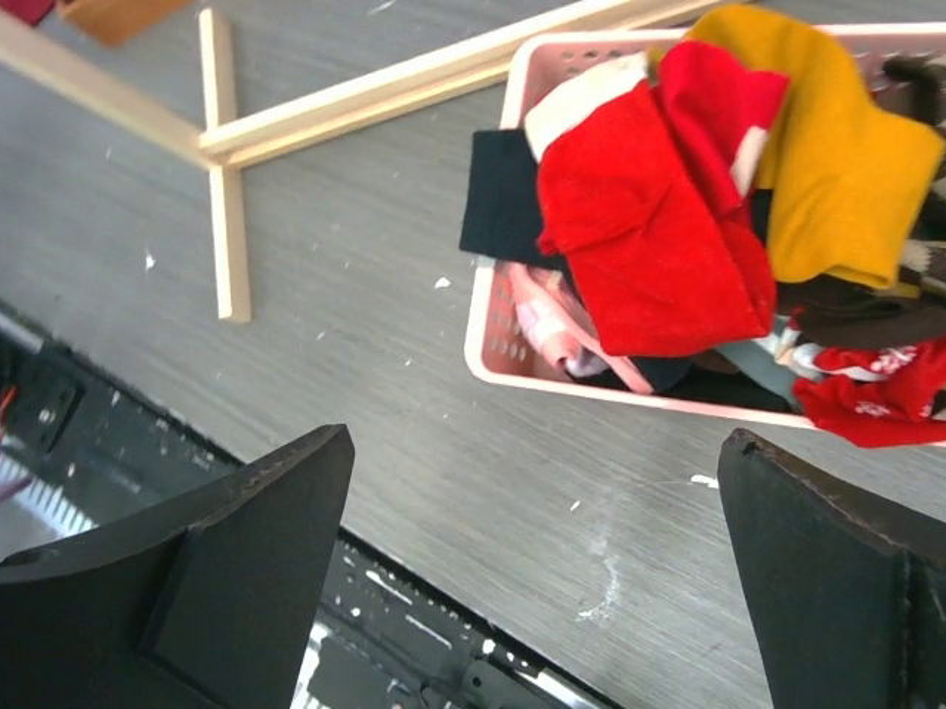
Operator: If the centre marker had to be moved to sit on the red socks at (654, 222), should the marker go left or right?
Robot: Right
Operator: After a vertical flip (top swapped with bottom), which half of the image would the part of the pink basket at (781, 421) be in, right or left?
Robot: Right
